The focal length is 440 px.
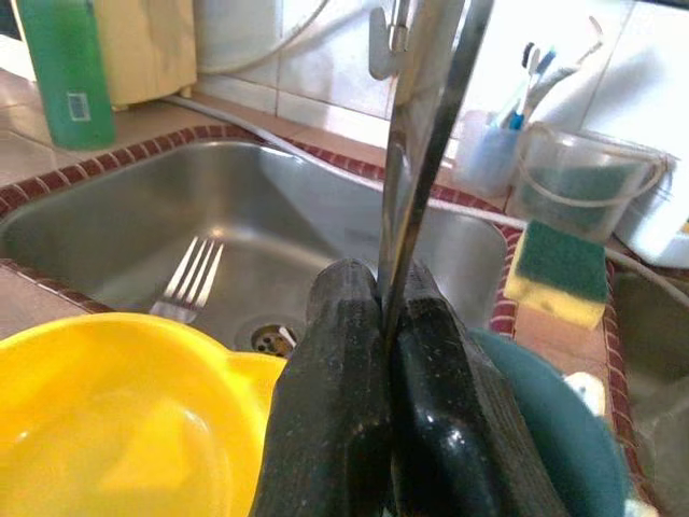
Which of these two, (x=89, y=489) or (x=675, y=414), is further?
(x=675, y=414)

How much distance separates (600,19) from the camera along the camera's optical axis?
16.84 inches

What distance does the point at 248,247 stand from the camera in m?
0.602

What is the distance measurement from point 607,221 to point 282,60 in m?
0.440

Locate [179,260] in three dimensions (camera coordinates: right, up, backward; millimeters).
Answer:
(-214, -11, -559)

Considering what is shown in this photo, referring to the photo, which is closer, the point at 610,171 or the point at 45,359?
the point at 45,359

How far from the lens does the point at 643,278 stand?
41.5cm

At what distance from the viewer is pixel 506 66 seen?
0.479 m

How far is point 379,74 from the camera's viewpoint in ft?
1.540

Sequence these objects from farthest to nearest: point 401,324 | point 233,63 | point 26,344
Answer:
1. point 233,63
2. point 26,344
3. point 401,324

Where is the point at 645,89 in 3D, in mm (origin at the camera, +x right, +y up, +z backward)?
(304, 164, -439)

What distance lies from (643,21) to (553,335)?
32.8 cm

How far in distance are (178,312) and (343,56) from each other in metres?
0.375

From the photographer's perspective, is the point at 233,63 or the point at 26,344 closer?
the point at 26,344

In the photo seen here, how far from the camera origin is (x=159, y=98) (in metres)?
0.581

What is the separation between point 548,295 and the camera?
329mm

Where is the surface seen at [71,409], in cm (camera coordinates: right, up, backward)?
(-10.4, -6.0, -16.4)

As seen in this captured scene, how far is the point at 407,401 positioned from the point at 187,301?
1.656 feet

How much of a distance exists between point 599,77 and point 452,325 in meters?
0.494

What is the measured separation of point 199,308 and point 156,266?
0.077 metres

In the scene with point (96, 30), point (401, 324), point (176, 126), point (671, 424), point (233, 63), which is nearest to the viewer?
point (401, 324)

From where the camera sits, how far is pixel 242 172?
568mm

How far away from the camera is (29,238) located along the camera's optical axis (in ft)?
1.213
